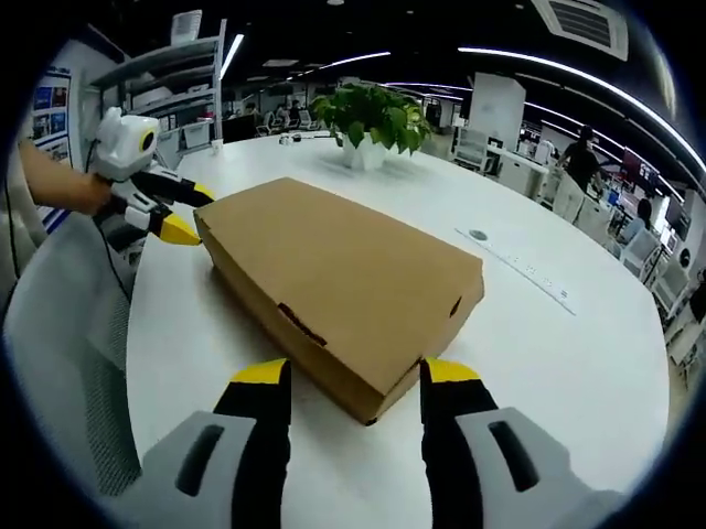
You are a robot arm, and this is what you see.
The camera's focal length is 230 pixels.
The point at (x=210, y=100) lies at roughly 191 cm from the camera.
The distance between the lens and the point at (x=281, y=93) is 508 cm.
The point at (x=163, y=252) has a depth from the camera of 32 cm.
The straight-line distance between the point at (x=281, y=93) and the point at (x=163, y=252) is 692 cm.
